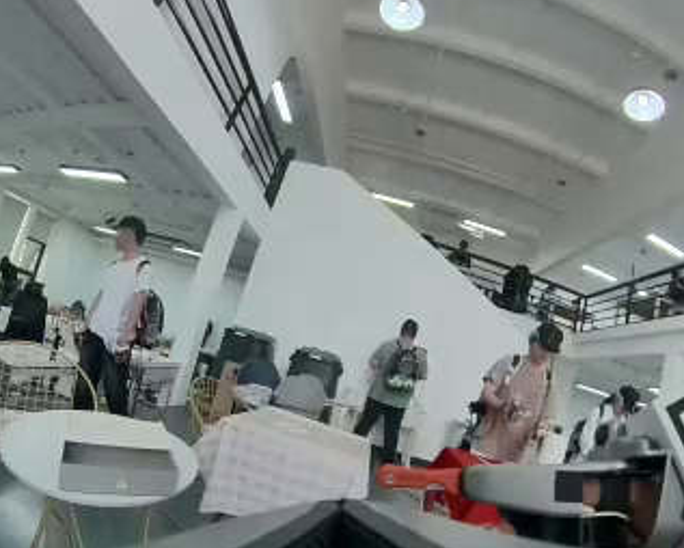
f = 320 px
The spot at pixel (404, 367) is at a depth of 369.3 centimetres.
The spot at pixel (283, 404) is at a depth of 236.4 centimetres.
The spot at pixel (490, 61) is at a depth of 480.2 centimetres.
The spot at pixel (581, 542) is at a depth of 13.5 centimetres.
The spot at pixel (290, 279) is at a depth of 440.0 centimetres.
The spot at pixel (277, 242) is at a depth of 458.7 centimetres.
